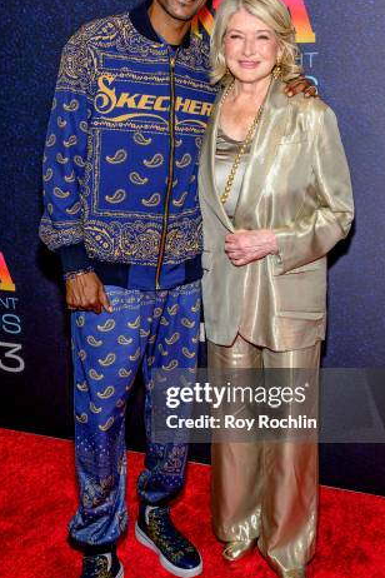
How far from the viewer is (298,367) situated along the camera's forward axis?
88.0 inches

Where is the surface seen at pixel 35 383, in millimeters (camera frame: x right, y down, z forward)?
(-815, 490, 3475)

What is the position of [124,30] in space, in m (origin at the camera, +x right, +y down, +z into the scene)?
(-0.21, -0.79, 2.02)

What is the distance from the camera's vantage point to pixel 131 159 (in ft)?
6.70

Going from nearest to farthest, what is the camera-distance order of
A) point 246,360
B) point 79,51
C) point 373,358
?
point 79,51 → point 246,360 → point 373,358

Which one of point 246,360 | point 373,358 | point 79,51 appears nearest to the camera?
point 79,51

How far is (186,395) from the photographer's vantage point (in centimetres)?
243

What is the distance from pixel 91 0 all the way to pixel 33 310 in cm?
149

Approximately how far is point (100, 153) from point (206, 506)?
166 centimetres

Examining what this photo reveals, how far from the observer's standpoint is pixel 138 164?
2.05 meters

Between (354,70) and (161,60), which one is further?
(354,70)

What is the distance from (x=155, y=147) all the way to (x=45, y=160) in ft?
1.11

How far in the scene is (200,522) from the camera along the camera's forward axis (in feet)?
9.16

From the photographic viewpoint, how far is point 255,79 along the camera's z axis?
208 centimetres

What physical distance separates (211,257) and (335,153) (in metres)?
0.54

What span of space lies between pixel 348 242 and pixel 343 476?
110cm

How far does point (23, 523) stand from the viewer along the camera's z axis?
2769mm

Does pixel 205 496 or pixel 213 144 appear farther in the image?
pixel 205 496

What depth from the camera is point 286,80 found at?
2140mm

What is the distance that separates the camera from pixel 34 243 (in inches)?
128

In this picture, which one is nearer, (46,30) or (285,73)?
(285,73)

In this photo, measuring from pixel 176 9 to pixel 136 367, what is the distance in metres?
1.14

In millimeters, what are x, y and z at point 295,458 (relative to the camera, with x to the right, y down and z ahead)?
(358, 588, 2302)
